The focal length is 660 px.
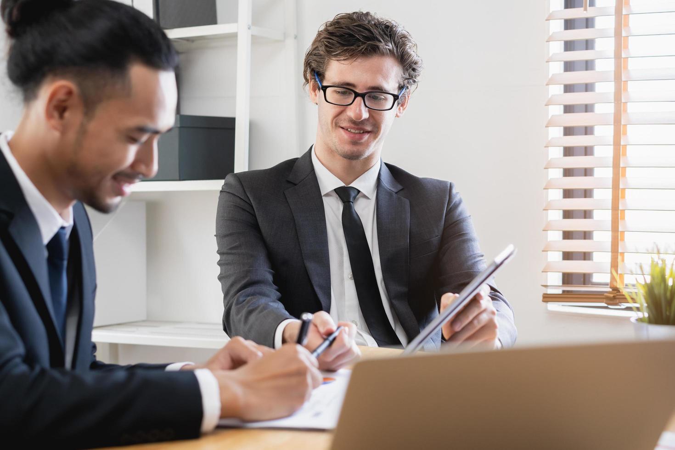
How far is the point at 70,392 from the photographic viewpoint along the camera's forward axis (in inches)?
27.7

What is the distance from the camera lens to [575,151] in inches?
84.9

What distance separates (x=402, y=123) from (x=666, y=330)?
138 cm

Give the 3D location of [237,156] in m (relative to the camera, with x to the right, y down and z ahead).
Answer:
(-0.33, -0.23, 2.19)

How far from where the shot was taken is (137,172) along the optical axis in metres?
0.93

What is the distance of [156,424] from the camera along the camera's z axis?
0.72 m

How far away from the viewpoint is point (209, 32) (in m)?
2.22

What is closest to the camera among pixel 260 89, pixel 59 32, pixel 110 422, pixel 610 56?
pixel 110 422

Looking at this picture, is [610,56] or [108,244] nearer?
[610,56]

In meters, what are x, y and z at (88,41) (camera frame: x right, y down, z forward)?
(-0.33, -0.24, 0.87)

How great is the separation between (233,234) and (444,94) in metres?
0.91

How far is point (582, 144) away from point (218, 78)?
4.24 feet

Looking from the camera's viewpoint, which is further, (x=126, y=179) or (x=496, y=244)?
(x=496, y=244)

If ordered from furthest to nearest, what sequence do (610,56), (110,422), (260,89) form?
(260,89) → (610,56) → (110,422)

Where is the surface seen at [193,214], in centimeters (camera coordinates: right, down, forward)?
(-54, -4, 247)

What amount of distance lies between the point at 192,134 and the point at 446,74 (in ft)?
2.84

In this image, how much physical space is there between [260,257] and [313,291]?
158 mm

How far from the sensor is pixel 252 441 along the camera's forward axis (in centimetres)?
73

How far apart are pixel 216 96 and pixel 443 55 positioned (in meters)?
0.84

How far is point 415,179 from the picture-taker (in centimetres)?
183

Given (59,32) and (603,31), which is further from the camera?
(603,31)

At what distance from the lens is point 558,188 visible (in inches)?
79.4

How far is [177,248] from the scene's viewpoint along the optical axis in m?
2.50
